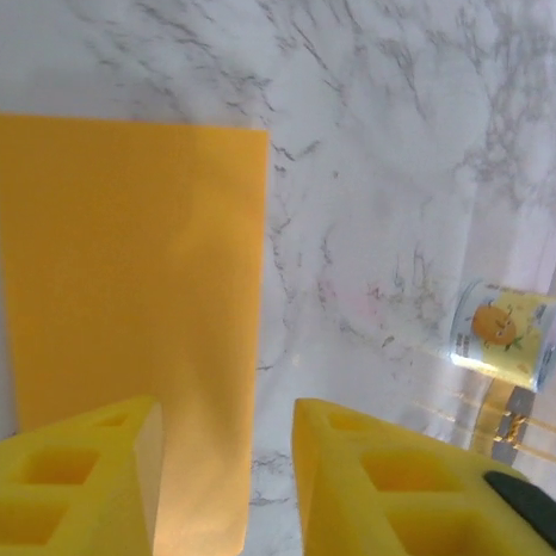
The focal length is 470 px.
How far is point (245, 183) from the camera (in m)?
0.173
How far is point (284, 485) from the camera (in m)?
0.244
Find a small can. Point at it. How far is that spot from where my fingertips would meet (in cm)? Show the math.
Where the fingertips would meet: pixel (228, 421), depth: about 9.5 cm
Small can: pixel (507, 331), depth: about 34.1 cm
Forward = object depth - fingertip depth = 34.1 - 9.5 = 24.6 cm
Right of the fingertips: about 20.8 cm
Down from the fingertips: about 1.1 cm
Distance = sqrt(forward^2 + right^2 + down^2) = sqrt(24.6^2 + 20.8^2 + 1.1^2) = 32.2 cm
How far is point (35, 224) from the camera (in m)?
0.125
